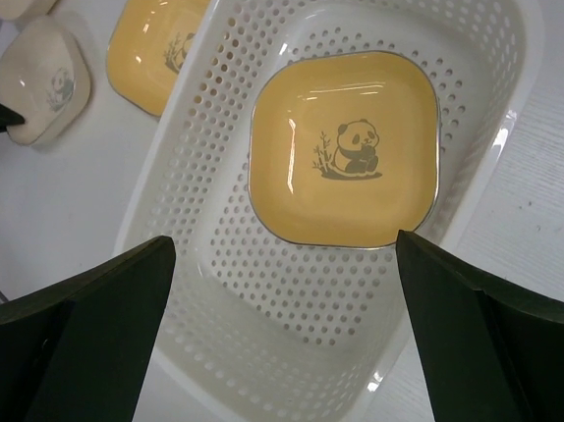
Tell me the width of the yellow plate located at (343, 169) in the real world. Round it. Tell me briefly.
Approximately 6 in.
How far is the yellow plate located at (343, 169) located from the white perforated plastic bin located at (280, 331)? Round it. Tell me briefly.
I'd say 6 in.
